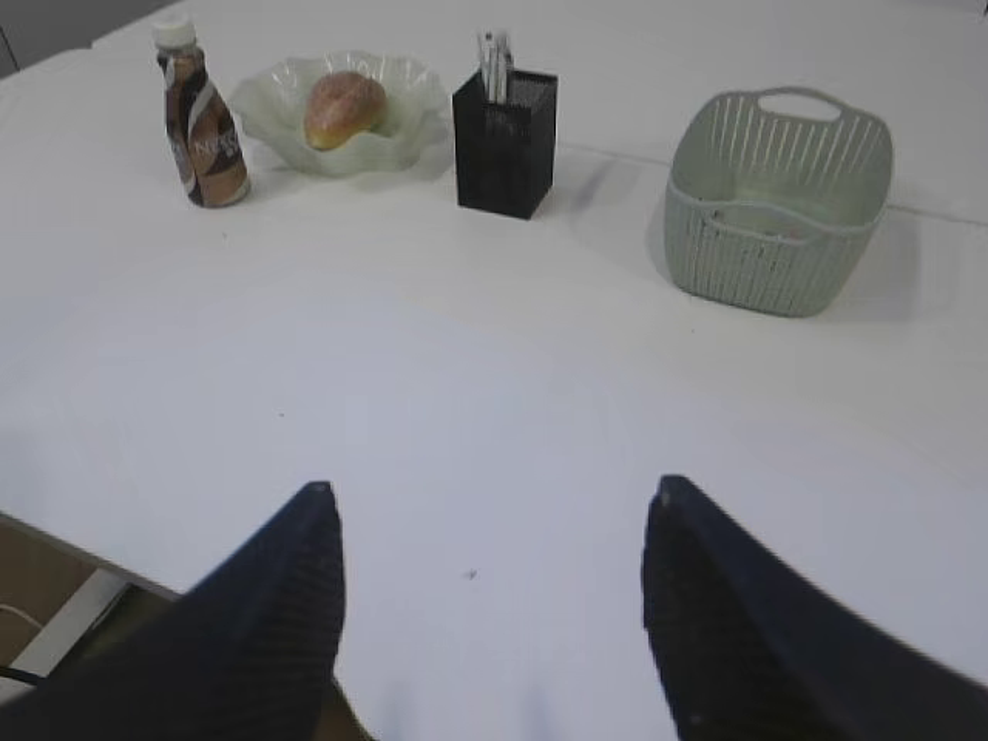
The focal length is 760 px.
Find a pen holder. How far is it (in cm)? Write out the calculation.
Pixel: (505, 139)
Edge pixels: (456, 141), (554, 145)
Size in the image = sqrt((554 - 456)**2 + (145 - 141)**2) = 98 px
Physical size ~ 8.9 cm
Depth = focal length * physical size / size in the image = 760 * 8.9 / 98 = 69.0 cm
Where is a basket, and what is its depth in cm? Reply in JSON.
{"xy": [794, 224], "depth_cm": 52.1}
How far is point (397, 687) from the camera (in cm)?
37.5
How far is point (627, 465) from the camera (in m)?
0.47
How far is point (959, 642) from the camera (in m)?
0.39
